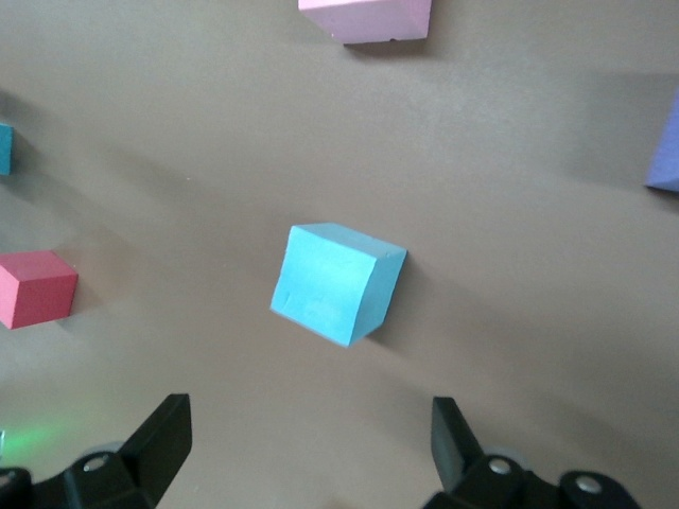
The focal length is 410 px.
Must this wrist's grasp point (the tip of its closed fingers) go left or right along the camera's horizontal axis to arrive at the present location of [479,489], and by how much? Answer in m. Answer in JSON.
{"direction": "right", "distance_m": 0.043}

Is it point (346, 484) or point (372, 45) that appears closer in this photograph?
point (372, 45)

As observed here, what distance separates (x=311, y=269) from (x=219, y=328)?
166mm

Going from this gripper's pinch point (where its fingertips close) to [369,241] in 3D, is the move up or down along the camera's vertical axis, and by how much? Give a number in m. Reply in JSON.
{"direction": "up", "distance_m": 0.070}

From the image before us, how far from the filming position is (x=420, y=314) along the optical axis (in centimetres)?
29.4

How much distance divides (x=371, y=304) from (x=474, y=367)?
0.084 metres

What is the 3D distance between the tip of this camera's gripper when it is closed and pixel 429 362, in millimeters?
149

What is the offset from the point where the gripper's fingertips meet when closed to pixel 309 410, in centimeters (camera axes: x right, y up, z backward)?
(-1.7, -7.1, -18.1)

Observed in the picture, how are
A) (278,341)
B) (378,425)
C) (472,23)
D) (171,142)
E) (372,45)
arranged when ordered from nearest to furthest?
(472,23) → (372,45) → (378,425) → (278,341) → (171,142)

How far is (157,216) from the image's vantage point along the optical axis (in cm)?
40.6

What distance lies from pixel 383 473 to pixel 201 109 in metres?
0.345

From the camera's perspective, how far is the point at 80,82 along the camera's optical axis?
1.448ft

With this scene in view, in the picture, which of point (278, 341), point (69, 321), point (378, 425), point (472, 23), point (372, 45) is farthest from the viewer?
point (69, 321)

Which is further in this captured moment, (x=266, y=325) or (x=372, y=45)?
(x=266, y=325)

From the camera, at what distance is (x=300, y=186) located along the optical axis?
0.329 meters

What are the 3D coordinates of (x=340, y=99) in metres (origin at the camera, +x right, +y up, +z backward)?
(-0.002, 0.118, -0.307)

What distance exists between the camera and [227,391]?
1.263 feet

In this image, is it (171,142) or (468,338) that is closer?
(468,338)

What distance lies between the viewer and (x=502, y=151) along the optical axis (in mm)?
260

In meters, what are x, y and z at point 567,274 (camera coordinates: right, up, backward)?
(0.137, -0.011, -0.249)

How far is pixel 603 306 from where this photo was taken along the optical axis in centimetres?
24.1

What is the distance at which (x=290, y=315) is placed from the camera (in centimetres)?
27.2

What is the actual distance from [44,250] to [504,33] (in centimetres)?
54.1

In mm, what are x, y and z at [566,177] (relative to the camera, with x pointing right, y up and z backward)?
(135, 47, -245)

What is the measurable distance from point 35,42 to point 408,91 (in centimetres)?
46.0

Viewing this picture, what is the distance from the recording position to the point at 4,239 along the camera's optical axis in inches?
21.16

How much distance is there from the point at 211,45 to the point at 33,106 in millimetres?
283
